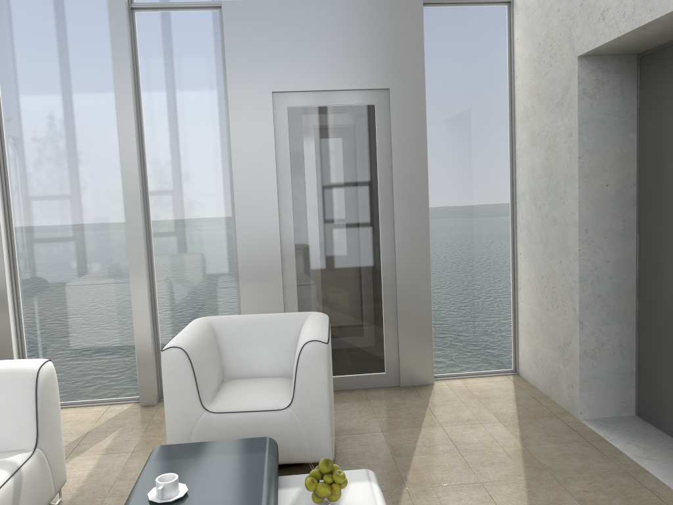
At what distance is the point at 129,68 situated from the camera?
3.82 metres

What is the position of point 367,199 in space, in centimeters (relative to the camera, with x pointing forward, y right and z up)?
(408, 21, 37)

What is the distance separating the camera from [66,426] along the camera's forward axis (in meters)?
3.72

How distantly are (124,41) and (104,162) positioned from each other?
81 centimetres

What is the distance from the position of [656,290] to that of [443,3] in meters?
2.36

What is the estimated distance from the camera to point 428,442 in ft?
10.6

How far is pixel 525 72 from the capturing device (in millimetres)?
3949

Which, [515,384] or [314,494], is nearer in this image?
[314,494]

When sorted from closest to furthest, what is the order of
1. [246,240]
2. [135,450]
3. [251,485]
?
[251,485], [135,450], [246,240]

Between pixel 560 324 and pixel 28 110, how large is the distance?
3737 mm

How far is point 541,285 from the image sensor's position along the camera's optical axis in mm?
3883

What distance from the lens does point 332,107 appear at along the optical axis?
400 cm

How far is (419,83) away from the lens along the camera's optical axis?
4.00 meters

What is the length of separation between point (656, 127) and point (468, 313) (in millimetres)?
1783

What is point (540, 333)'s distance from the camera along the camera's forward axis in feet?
12.9

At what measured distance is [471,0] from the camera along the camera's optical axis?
406 cm

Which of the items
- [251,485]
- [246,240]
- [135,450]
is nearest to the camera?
[251,485]

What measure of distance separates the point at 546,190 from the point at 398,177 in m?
0.97

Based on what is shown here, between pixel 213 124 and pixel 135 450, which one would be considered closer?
pixel 135 450

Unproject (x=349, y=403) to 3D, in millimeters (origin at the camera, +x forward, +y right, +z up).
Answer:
(3905, 86, -1011)

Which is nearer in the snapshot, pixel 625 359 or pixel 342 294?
pixel 625 359

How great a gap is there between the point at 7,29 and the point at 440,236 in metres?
3.24

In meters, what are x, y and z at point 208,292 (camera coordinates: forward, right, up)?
(4.12, -0.90, -0.29)
